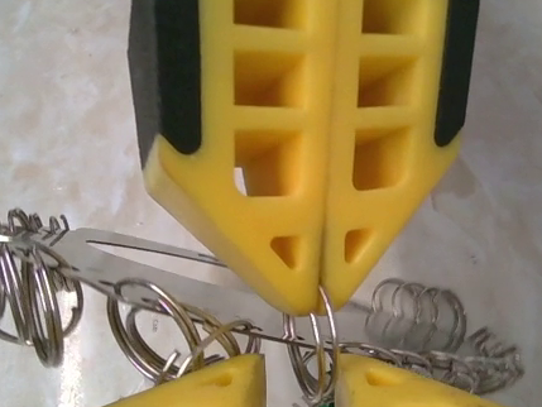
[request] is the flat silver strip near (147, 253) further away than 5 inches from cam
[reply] yes
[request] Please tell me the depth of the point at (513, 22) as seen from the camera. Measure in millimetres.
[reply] 297 millimetres
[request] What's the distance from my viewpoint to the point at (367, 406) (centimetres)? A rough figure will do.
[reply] 7 centimetres
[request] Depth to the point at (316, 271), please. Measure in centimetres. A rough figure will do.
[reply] 8 centimetres
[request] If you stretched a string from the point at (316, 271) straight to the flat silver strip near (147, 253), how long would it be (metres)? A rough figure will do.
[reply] 0.17 metres
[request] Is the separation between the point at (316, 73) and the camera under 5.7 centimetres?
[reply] no
